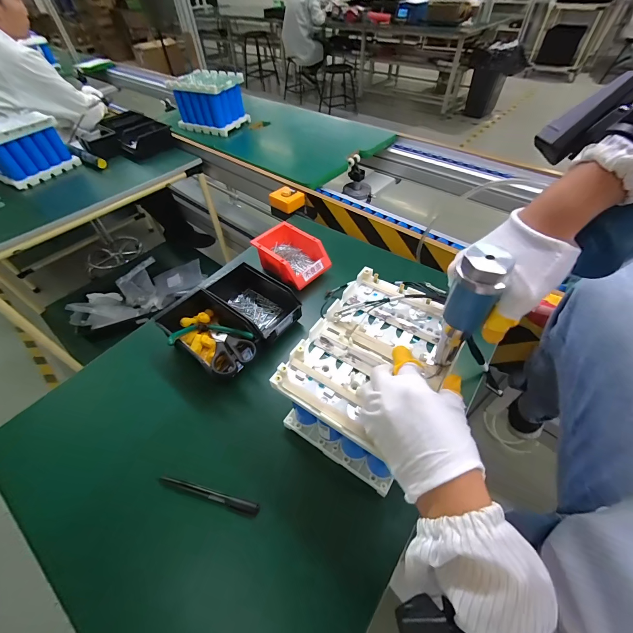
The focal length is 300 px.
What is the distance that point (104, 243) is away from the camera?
2.175 m

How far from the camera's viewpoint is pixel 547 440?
886 millimetres

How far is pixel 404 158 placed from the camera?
3.948ft

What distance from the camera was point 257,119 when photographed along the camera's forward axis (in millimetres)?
1422

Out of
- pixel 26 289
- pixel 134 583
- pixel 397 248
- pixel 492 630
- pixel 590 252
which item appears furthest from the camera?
pixel 26 289

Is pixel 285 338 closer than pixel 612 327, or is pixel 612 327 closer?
pixel 612 327

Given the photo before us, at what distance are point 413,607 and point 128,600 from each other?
37.5 cm

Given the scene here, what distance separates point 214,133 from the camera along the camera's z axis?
1.316 metres

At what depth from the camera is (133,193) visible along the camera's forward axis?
3.862ft

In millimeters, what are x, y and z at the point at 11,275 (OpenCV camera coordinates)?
(-1941, -260, 1918)

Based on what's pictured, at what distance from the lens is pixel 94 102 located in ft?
5.073

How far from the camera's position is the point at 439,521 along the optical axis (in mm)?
227

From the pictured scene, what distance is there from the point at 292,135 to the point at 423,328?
1.371 meters

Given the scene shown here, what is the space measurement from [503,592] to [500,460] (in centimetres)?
128.7

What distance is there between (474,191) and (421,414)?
1.099 metres

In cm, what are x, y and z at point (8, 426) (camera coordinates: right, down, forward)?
(-50.5, 18.1, 49.3)

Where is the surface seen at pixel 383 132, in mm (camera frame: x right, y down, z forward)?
(286, -790, 1293)

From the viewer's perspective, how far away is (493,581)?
0.647ft

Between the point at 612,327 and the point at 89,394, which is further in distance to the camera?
the point at 89,394

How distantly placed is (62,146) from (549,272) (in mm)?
1674

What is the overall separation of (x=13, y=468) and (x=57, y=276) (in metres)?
2.184

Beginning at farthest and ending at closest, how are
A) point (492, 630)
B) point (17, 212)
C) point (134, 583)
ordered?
1. point (17, 212)
2. point (134, 583)
3. point (492, 630)

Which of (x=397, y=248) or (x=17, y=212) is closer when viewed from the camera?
(x=397, y=248)
